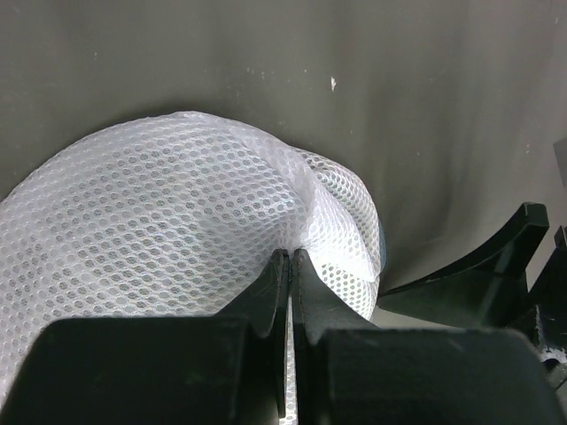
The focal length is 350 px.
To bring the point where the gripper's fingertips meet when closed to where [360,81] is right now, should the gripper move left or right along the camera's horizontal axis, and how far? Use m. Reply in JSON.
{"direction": "right", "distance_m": 0.037}

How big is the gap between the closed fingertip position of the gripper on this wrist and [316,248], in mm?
13

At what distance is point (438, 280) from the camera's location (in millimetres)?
218

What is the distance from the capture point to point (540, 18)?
0.707 ft

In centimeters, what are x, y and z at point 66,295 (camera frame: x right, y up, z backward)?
(-8.4, -3.1, -13.0)

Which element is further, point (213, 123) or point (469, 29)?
point (469, 29)

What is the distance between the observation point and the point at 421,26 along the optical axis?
0.604 ft

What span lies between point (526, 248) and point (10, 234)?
0.24 metres

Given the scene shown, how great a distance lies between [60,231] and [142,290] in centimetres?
3.9

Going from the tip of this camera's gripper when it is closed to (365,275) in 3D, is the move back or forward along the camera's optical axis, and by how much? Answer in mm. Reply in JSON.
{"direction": "forward", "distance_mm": 28}

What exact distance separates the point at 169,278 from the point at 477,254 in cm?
17.5

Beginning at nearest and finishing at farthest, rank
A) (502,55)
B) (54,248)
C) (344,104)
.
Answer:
(54,248) → (344,104) → (502,55)

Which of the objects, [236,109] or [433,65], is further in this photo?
[433,65]

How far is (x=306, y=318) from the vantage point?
0.250 ft

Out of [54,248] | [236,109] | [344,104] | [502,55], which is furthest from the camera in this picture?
[502,55]

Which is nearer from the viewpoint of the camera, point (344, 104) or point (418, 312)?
point (344, 104)

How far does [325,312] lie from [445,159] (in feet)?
0.62

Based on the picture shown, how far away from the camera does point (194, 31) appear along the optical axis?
14.3 cm

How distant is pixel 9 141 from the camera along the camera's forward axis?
13.2 centimetres

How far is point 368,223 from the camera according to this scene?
18.4 centimetres

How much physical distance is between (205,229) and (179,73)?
0.07m

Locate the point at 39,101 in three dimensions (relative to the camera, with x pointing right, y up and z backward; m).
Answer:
(-0.095, 0.043, -0.131)

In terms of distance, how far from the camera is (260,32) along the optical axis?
6.03 inches

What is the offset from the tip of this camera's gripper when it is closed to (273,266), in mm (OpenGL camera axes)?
(-6, 1, 31)

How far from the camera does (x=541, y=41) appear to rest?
0.733 ft

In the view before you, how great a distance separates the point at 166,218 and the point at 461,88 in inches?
7.47

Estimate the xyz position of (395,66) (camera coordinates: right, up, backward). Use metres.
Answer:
(0.059, 0.080, -0.188)
